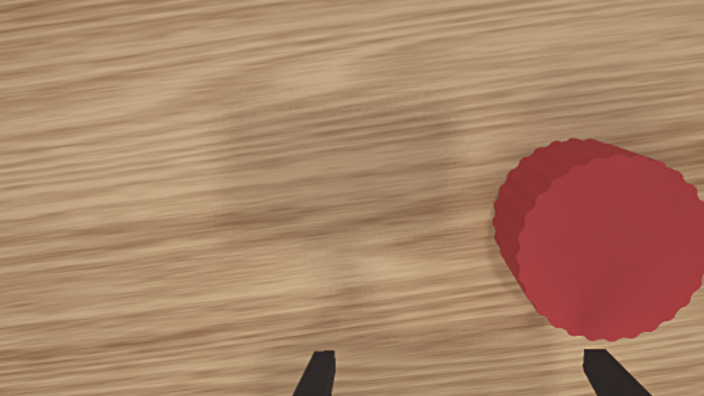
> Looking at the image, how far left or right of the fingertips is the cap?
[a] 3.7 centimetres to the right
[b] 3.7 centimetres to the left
a
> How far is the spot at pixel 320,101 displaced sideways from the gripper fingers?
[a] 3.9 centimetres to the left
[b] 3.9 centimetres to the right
a
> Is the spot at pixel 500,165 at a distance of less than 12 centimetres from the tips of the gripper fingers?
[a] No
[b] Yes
b
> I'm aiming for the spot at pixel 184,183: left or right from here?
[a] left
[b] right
a
